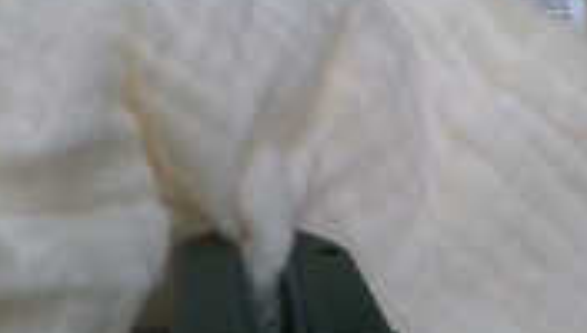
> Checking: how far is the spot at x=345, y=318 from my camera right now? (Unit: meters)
Approx. 0.08 m.
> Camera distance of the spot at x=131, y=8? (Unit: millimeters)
Approx. 110 mm.
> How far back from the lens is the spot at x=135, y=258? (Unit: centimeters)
Approx. 9 cm.
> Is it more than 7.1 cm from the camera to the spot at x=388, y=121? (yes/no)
Yes.
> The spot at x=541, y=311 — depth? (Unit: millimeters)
Approx. 108 mm.
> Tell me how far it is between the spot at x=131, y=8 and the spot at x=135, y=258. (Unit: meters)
Approx. 0.04 m.
